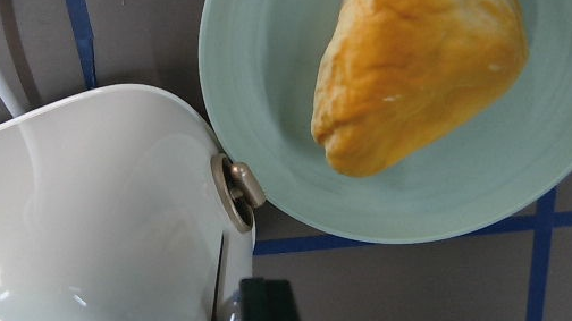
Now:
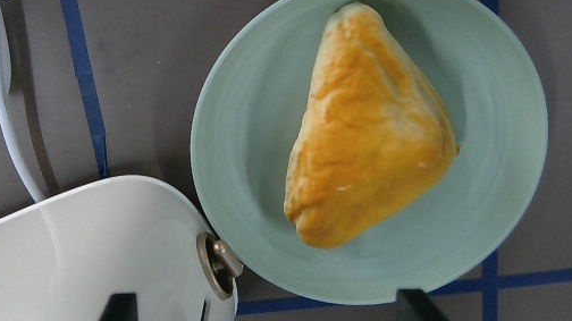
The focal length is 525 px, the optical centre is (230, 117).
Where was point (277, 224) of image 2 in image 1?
[300, 148]
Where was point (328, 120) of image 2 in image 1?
[376, 10]
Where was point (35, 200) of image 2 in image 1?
[13, 115]
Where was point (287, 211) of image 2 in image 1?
[316, 131]
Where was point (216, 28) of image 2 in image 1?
out of view
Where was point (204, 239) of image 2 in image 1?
[221, 161]
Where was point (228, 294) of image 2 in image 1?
[248, 226]
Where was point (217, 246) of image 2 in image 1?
[236, 169]
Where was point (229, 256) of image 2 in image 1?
[251, 182]
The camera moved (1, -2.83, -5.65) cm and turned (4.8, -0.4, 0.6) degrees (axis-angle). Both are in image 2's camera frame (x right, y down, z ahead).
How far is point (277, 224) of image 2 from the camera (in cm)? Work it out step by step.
Match in image 1: (300, 148)
Lens distortion: small
With the camera's turn undone = (300, 148) rotated by (-4.8, 0.4, -0.6) degrees = (305, 192)
Parallax in y = 192 - 224 = -32 px
Pixels from centre = 192 - 117 = 75 px
Depth = (focal length · move down - pixels from centre · move ahead) / parallax = (525 · (-2.83) - 75 · (-5.65)) / (-32) = (-1485.75 - (-423.75)) / (-32) = -1062 / (-32) = 33.2 cm
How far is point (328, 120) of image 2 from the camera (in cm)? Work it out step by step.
Match in image 1: (376, 10)
Lens distortion: small
With the camera's turn undone = (376, 10) rotated by (-4.8, 0.4, -0.6) degrees = (377, 53)
Parallax in y = 53 - 120 = -67 px
Pixels from centre = 53 - 117 = -64 px
Depth = (focal length · move down - pixels from centre · move ahead) / parallax = (525 · (-2.83) - (-64) · (-5.65)) / (-67) = (-1485.75 - 361.6) / (-67) = -1847.35 / (-67) = 27.6 cm
